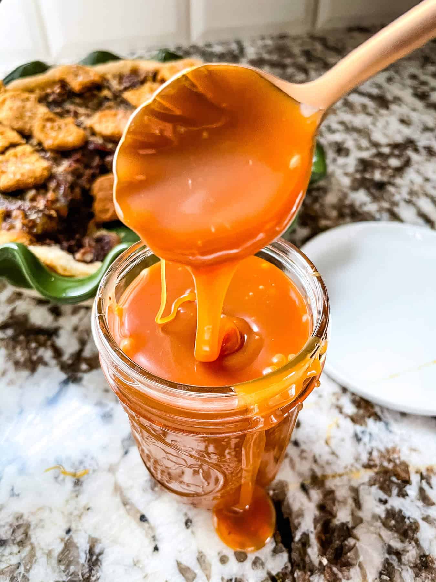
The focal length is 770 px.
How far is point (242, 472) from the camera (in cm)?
24.3
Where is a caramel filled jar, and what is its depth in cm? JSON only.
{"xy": [222, 416], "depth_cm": 21.6}
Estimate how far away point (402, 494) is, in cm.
26.0
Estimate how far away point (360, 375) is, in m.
0.291
